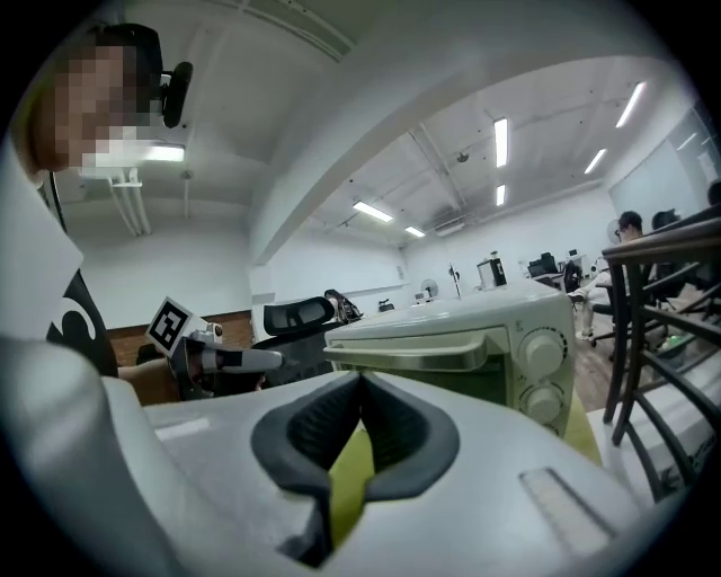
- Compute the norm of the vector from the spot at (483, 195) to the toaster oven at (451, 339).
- A straight line from the spot at (483, 195) to the toaster oven at (451, 339) would be 6.22 m long.
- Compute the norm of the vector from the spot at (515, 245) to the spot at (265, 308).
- A straight line from the spot at (515, 245) to the spot at (265, 308) would be 6.26 m long.
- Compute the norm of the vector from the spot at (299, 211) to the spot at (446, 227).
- A straight line from the spot at (299, 211) to the spot at (446, 227) would be 5.23 m long.
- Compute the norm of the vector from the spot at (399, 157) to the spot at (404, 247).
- A straight line from the spot at (399, 157) to the spot at (404, 247) would be 4.06 m long.
